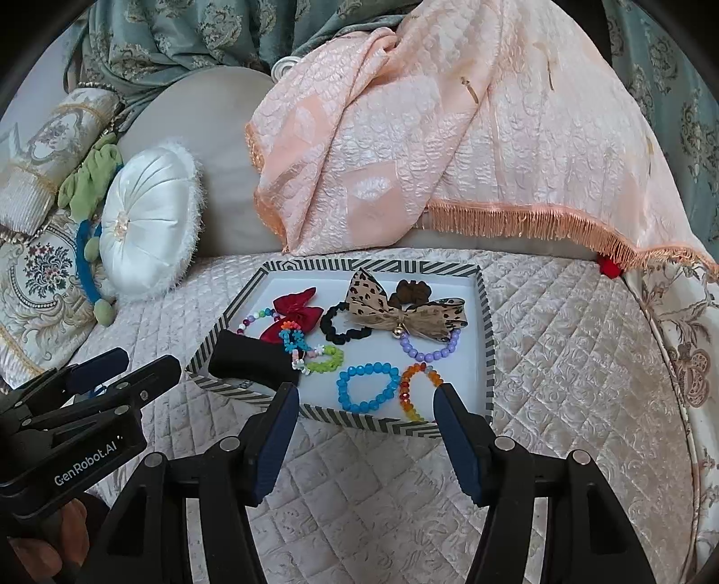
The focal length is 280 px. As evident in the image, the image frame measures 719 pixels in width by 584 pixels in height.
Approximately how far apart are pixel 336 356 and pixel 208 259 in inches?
19.97

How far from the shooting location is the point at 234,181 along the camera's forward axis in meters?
0.51

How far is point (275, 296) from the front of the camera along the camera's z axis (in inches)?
16.16

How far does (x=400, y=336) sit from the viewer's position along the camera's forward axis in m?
0.31

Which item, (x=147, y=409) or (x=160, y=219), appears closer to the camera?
(x=147, y=409)

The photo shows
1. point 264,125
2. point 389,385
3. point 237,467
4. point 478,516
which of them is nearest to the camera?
point 237,467

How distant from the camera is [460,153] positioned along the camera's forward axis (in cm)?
34.4

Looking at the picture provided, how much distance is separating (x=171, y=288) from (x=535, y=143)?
74.0 cm

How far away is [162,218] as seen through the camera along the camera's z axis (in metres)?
0.44

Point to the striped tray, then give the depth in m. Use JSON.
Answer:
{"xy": [487, 324], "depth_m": 0.280}

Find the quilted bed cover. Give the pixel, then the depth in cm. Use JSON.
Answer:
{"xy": [561, 359], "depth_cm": 25.6}

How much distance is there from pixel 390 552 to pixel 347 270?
0.36m

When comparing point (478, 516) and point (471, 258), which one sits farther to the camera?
point (471, 258)

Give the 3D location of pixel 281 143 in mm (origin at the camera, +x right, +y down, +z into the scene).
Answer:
(-141, -306, 403)

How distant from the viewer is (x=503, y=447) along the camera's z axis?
70 mm

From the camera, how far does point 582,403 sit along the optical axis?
21.1 centimetres

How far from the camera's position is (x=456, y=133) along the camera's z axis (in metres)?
0.32

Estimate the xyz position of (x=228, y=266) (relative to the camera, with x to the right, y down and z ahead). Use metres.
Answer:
(-0.292, -0.112, 0.550)

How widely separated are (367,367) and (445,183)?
0.30 metres
